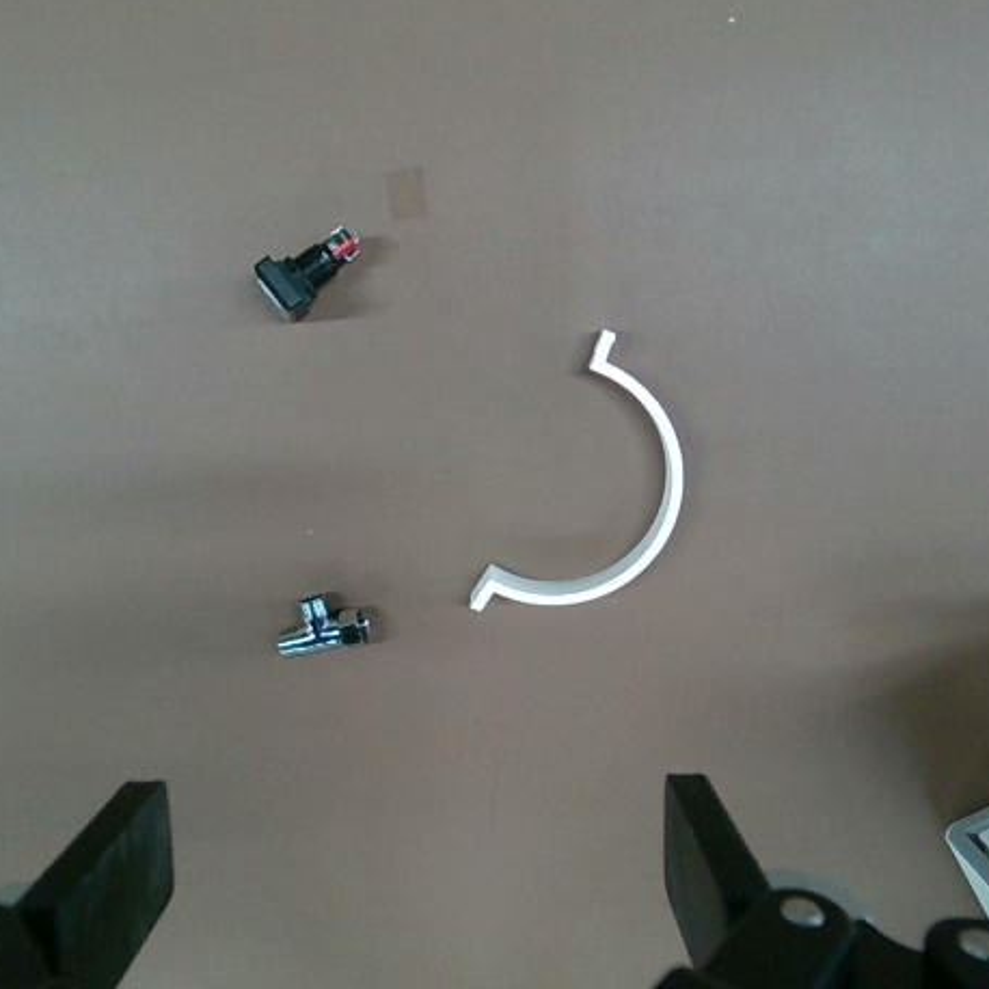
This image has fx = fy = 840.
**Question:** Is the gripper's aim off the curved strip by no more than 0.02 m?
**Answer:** No.

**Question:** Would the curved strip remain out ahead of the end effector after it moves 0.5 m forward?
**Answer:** No.

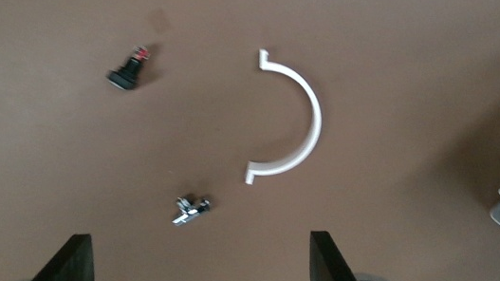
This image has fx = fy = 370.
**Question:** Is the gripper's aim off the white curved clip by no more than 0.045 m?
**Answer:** No.

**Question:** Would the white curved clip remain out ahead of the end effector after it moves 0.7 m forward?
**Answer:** No.

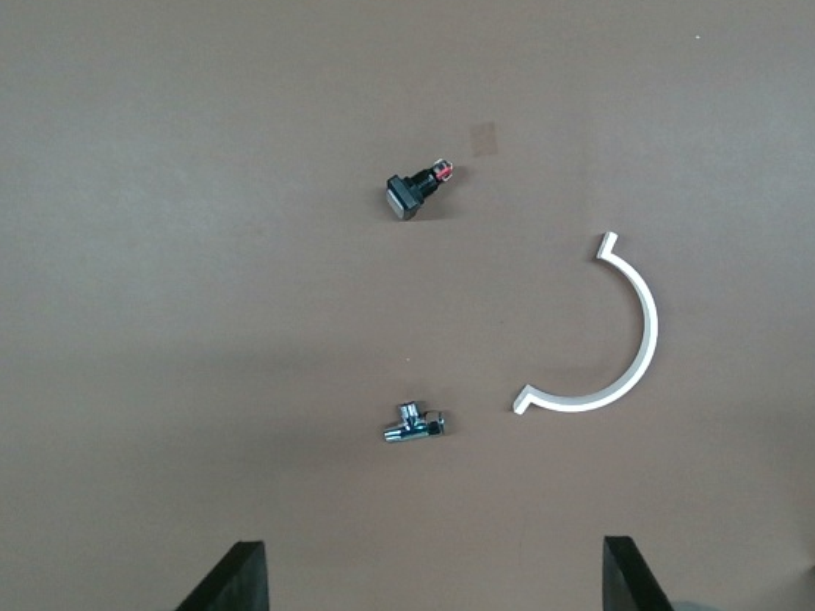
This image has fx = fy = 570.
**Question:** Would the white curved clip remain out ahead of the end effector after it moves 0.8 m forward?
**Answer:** No.

